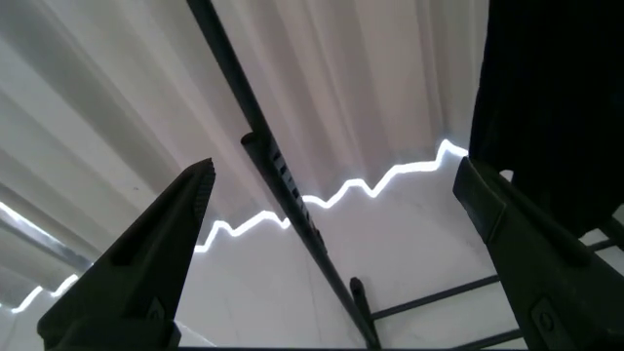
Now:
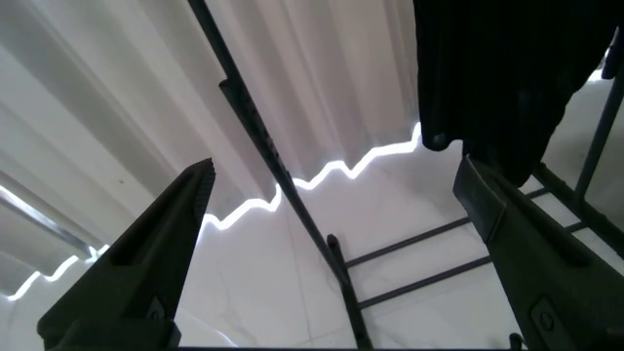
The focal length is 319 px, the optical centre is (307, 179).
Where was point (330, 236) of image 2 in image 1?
[353, 280]
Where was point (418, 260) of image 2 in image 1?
[456, 317]
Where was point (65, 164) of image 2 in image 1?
[67, 184]
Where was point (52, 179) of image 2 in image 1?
[53, 199]
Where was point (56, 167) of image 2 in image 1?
[57, 186]
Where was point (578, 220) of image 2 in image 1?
out of view
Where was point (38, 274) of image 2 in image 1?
[40, 289]
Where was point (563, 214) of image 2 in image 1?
out of view
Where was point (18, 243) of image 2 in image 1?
[17, 260]
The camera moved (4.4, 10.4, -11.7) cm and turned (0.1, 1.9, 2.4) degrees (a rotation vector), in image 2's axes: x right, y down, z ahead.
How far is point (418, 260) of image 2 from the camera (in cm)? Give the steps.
Same point in image 1: (456, 317)
Lens distortion: small
Without the rotation = (456, 317) rotated by (-0.1, -1.9, -2.4) degrees = (449, 310)
Parallax in y = 310 - 260 = 50 px
Pixels from centre = 310 - 179 = 131 px
Depth = (focal length * move down - pixels from centre * move ahead) / parallax = (319 * 10.4 - 131 * (-11.7)) / 50 = (3317.6 - (-1532.7)) / 50 = 4850.3 / 50 = 97.0 cm
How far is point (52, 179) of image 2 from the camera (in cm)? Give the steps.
Same point in image 1: (53, 199)
Lens distortion: small
Without the rotation = (53, 199) rotated by (-0.1, -1.9, -2.4) degrees = (36, 211)
Parallax in y = 211 - 179 = 32 px
Pixels from centre = 211 - 179 = 32 px
Depth = (focal length * move down - pixels from centre * move ahead) / parallax = (319 * 10.4 - 32 * (-11.7)) / 32 = (3317.6 - (-374.4)) / 32 = 3692 / 32 = 115.4 cm
